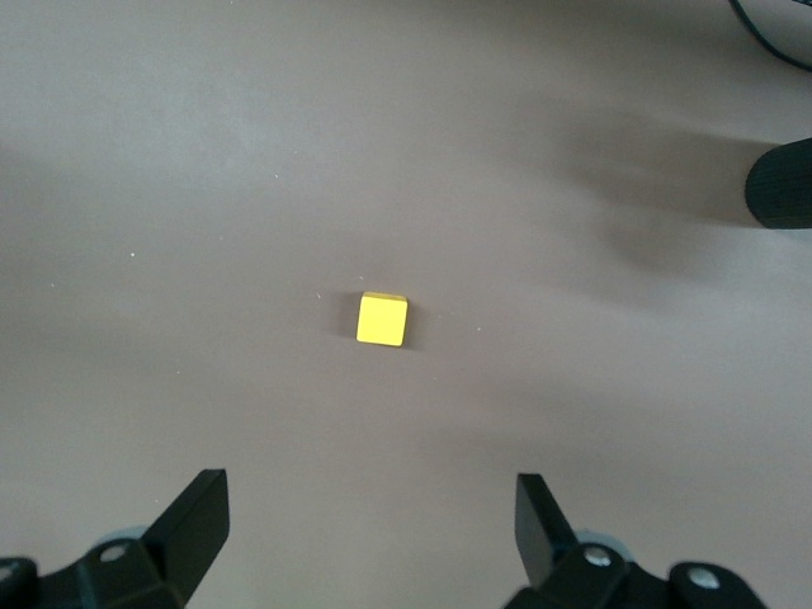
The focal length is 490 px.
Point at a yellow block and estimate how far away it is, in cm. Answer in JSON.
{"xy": [382, 316], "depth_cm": 52.8}
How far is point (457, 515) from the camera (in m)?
0.617
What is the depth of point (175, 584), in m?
0.118
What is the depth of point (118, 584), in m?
0.097
